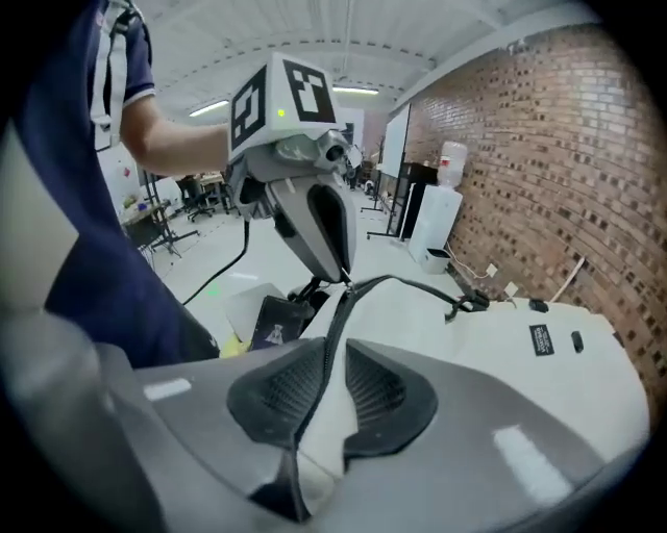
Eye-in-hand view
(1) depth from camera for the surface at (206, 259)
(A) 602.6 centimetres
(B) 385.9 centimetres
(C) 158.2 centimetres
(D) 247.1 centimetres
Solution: (C) 158.2 centimetres
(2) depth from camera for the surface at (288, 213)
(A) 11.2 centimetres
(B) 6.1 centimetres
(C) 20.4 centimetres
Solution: (A) 11.2 centimetres
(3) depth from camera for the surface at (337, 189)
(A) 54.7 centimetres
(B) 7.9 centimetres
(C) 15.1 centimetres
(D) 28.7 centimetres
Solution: (C) 15.1 centimetres
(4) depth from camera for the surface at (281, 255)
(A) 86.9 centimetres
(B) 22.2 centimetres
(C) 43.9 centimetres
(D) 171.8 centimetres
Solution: (D) 171.8 centimetres
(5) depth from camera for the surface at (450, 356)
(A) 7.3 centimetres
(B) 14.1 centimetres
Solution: (B) 14.1 centimetres
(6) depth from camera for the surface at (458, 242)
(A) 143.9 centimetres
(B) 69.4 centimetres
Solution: (A) 143.9 centimetres
